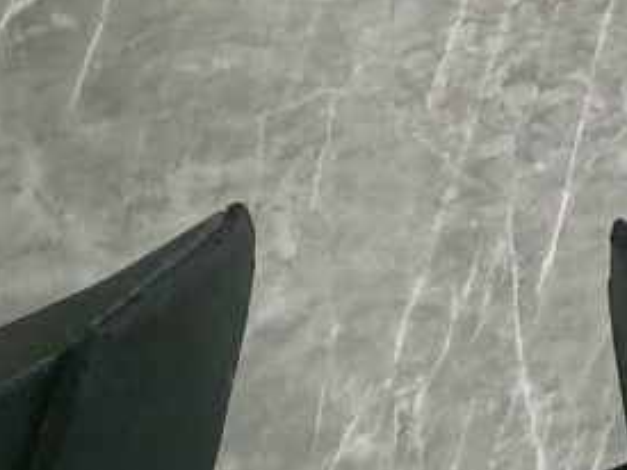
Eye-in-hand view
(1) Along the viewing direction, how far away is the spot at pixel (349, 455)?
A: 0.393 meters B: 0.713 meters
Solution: A
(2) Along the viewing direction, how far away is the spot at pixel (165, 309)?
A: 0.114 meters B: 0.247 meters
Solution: A
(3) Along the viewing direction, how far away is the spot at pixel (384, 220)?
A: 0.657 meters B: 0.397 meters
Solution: B
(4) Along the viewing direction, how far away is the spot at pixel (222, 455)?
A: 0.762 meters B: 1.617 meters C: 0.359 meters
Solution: C
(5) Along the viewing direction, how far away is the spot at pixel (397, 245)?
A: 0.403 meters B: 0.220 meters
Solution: A
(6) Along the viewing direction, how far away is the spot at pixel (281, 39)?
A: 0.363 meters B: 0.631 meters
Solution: A
